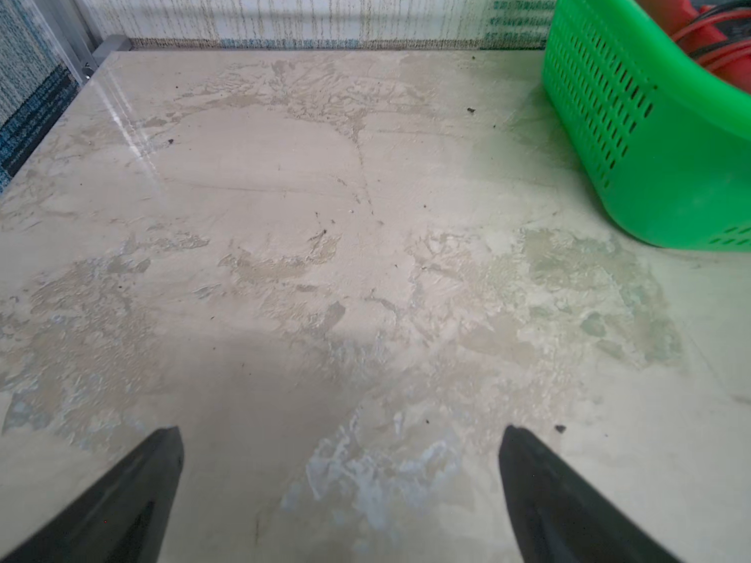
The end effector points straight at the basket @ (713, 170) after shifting seventeen centimetres right and five centimetres up.
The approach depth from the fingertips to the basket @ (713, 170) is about nine centimetres.
